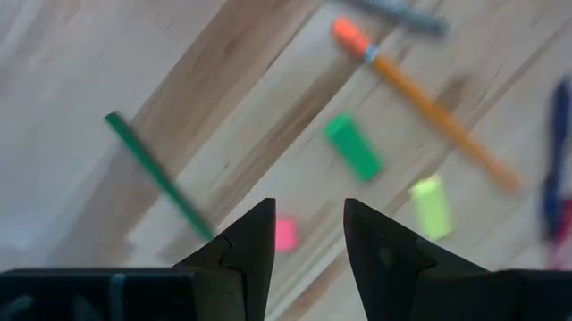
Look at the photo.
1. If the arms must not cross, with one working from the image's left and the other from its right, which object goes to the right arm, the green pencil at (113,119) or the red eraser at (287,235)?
the red eraser
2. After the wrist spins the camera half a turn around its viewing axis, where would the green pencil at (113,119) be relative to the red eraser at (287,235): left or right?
right
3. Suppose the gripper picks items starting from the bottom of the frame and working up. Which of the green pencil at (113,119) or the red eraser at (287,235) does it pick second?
the green pencil
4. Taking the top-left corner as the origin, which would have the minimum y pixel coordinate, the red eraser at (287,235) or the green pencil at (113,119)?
the green pencil
